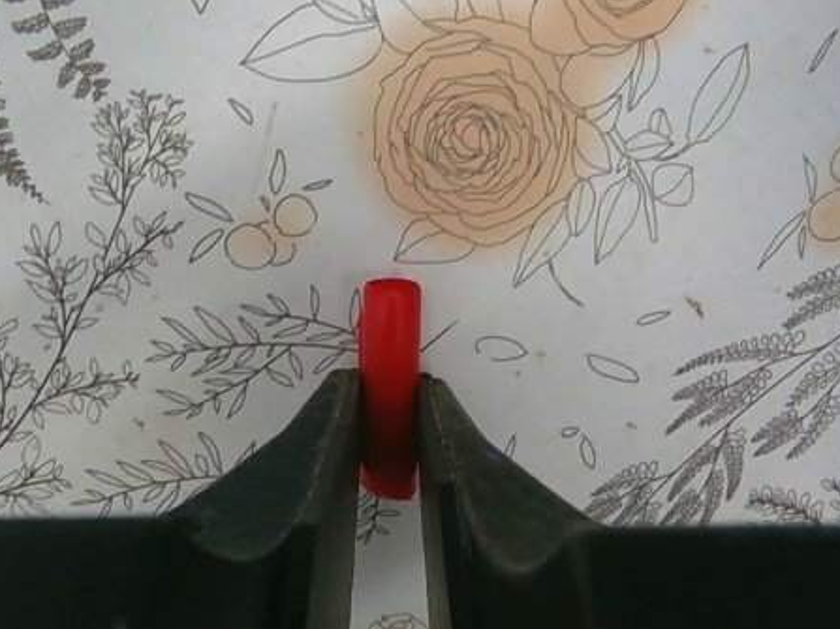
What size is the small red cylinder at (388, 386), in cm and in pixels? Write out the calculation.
True size ≈ 4.3 cm
Edge pixels: (385, 496), (391, 278)
Apparent size = √((391 - 385)² + (496 - 278)²) = 218 px
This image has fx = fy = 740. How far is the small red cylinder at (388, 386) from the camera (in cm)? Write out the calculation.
Depth = focal length · true size / apparent size = 740 · 4.3 / 218 = 14.6 cm
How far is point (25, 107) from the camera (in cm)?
13.3
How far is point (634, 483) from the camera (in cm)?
16.3
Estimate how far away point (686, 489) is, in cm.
16.4
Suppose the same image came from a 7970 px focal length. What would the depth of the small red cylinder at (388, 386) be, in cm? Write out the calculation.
Depth = focal length · true size / apparent size = 7970 · 4.3 / 218 = 157.2 cm
